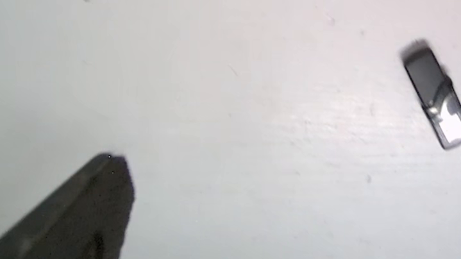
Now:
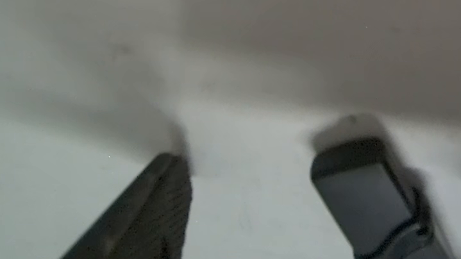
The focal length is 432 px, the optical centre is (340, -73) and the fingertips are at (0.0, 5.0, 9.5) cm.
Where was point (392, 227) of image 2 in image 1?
[436, 88]
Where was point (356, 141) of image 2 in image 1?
[420, 50]
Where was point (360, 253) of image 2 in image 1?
[424, 104]
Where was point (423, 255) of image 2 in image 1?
[450, 103]
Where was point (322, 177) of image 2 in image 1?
[407, 64]
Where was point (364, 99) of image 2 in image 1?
[422, 33]
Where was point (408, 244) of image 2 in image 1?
[447, 97]
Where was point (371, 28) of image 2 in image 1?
[423, 1]
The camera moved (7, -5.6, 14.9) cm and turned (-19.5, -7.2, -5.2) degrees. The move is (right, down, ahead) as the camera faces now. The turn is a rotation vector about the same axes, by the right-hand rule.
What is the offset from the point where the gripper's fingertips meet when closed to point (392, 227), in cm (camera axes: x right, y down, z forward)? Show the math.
Same point in image 1: (436, 88)
Lens distortion: small
Corrected for the turn = (436, 88) rotated by (19.5, 7.2, 5.2) degrees = (478, -53)
Disparity in y = -53 − 227 = -280 px
Pixels from centre = -53 − (-73) = 20 px
Depth = (focal length × move down − pixels from centre × move ahead) / disparity = (432 × (-5.6) − 20 × 14.9) / (-280) = (-2419.2 − 298) / (-280) = -2717.2 / (-280) = 9.7 cm
Right of the camera ≈ 1.2 cm
Down from the camera ≈ 6.3 cm
From the fingertips = (right, down, depth) − fingertips = (1.2, 6.3, 9.7) − (0.0, 5.0, 9.5) = (1.2, 1.3, 0.2) cm
Is that point where the fingertips would close? maybe
